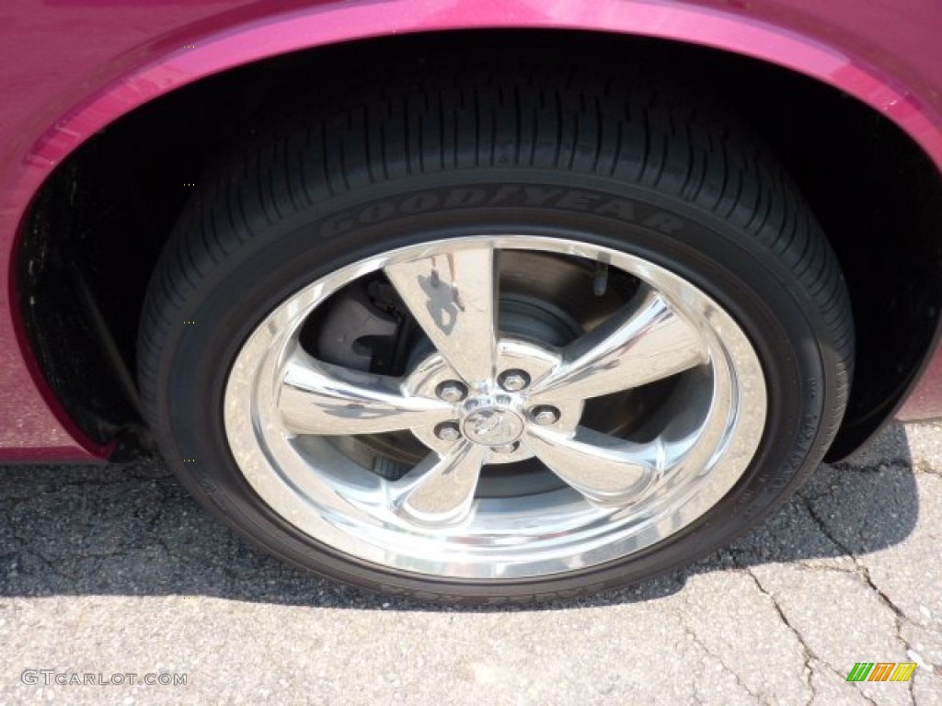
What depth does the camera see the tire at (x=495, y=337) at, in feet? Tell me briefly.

About 4.8 feet from the camera.

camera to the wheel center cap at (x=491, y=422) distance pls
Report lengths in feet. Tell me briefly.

Around 5.1 feet.

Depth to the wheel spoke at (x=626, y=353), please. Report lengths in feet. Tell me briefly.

Maybe 4.9 feet.

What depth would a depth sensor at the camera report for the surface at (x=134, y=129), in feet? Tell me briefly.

It's about 4.8 feet away.

